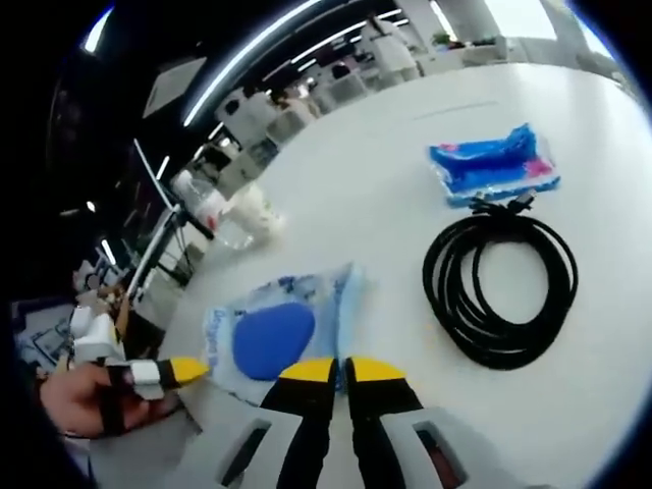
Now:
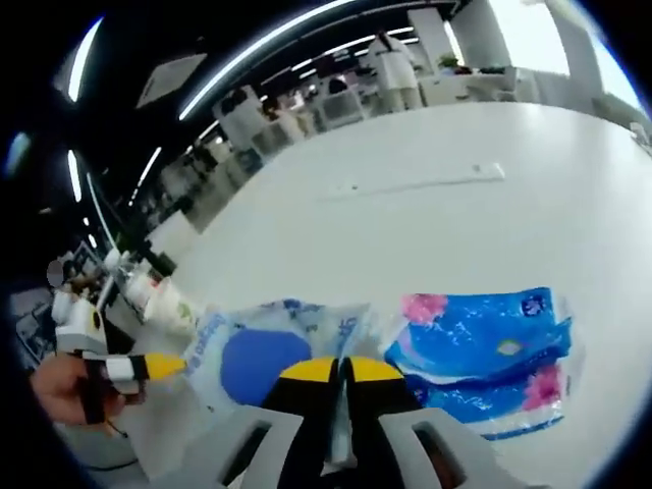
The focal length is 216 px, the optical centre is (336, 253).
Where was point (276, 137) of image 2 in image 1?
[291, 122]
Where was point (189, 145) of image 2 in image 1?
[197, 149]
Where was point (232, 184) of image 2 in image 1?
[246, 179]
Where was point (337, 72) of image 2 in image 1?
[337, 60]
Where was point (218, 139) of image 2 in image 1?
[225, 140]
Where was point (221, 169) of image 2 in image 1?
[233, 167]
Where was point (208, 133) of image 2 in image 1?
[215, 136]
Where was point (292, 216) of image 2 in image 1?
[345, 147]
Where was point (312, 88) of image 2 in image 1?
[310, 80]
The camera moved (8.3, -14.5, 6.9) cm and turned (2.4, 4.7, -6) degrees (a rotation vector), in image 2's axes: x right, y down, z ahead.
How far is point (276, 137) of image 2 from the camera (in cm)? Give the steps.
Same point in image 1: (291, 122)
Lens distortion: too large to triangulate
Estimated depth ≈ 183.5 cm
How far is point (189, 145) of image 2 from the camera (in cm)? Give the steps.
Same point in image 1: (197, 149)
Lens distortion: too large to triangulate
Estimated depth ≈ 329.5 cm
